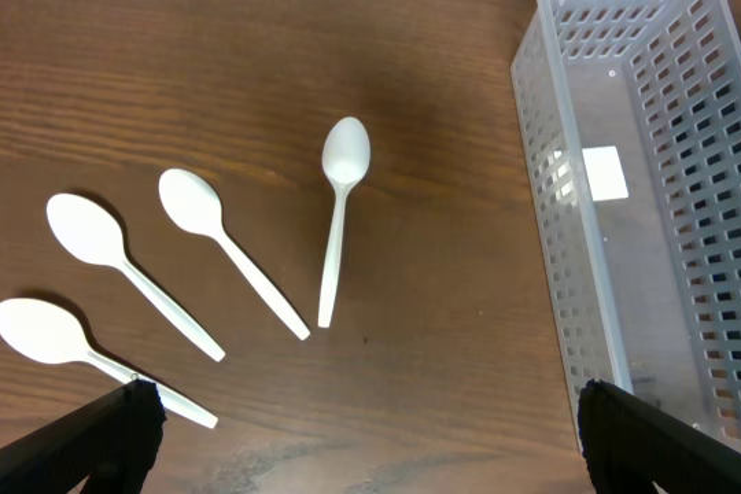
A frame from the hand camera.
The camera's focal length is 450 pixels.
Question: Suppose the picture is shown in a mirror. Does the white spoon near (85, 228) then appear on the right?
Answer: yes

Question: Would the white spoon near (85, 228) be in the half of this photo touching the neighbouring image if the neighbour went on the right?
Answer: no

